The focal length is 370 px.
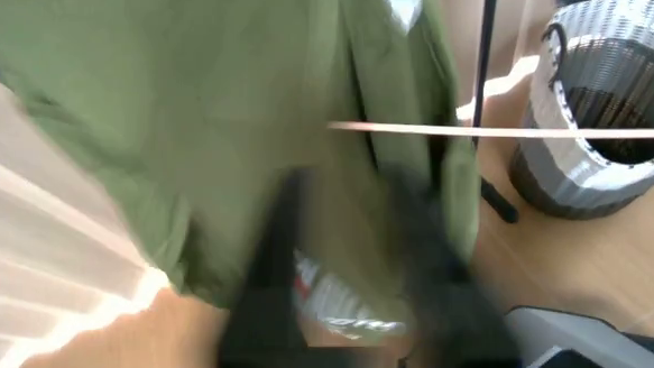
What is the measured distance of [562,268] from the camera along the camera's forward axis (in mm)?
1004

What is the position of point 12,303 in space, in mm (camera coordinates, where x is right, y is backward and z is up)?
(-948, -1055, -360)

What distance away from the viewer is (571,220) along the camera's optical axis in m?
1.06

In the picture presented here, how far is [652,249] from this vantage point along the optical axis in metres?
0.98

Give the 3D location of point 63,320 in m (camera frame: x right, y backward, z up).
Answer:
(-0.926, -1.231, -0.478)

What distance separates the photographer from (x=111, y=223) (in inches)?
39.84

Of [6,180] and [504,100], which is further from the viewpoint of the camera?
[504,100]

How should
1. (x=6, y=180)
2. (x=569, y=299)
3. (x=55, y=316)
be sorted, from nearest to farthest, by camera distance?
(x=6, y=180) → (x=569, y=299) → (x=55, y=316)

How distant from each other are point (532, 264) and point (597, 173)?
31.2 cm

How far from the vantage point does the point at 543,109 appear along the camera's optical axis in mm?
865

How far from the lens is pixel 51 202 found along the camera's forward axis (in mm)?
870

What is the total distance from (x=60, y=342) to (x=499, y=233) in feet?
5.16

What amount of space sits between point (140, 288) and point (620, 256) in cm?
152.1

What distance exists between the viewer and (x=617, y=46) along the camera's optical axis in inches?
40.04

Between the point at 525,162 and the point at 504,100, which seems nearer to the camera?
the point at 525,162

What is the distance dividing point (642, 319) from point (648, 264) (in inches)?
5.79

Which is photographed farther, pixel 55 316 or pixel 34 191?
pixel 55 316

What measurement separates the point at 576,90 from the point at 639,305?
2.041 ft

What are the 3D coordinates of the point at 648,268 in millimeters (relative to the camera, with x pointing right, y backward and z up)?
(835, -961, -220)

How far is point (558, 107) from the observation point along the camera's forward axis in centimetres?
78.0

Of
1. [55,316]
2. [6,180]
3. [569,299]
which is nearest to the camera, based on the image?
[6,180]

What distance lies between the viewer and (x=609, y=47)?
3.362 feet

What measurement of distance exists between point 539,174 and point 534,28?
0.48m
